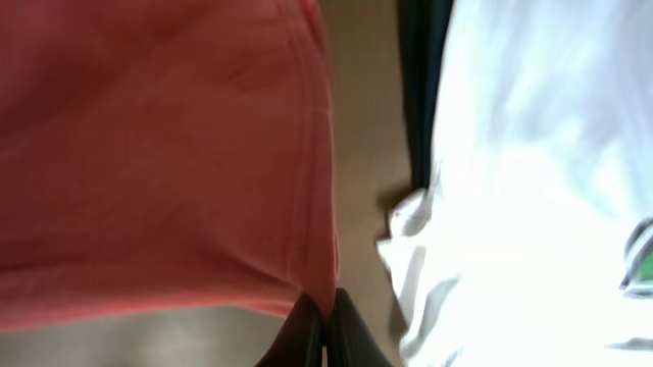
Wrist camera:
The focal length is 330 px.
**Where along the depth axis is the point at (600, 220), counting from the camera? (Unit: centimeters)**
29.3 cm.

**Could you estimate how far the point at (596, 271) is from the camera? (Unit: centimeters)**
30.5 cm.

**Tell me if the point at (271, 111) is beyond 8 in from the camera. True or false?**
True.

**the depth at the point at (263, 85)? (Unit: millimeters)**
312 mm.

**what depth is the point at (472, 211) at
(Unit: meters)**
0.307 m.

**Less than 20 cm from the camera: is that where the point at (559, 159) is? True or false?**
False.

